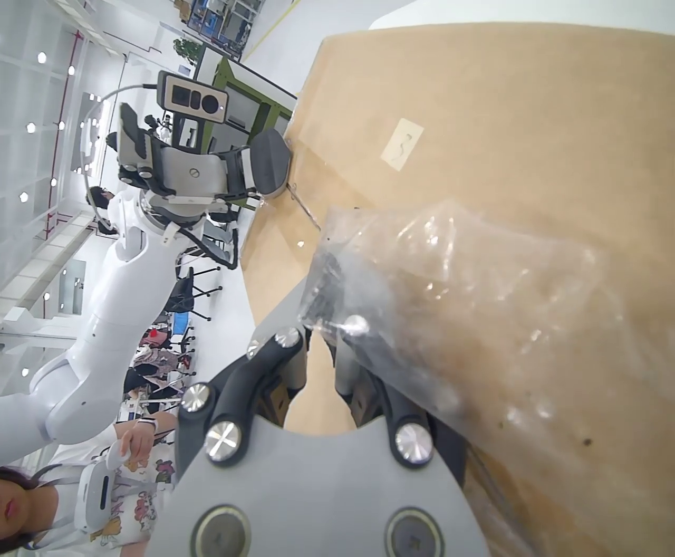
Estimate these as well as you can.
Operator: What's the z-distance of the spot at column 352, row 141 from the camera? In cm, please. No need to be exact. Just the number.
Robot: 15
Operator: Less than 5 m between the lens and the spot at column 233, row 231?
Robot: Yes.
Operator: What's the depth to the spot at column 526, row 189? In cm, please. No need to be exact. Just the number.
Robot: 7
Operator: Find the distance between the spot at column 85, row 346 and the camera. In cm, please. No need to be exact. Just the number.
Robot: 32
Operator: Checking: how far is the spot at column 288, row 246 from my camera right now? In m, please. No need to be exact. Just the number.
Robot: 0.20
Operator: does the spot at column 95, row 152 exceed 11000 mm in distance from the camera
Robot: No.
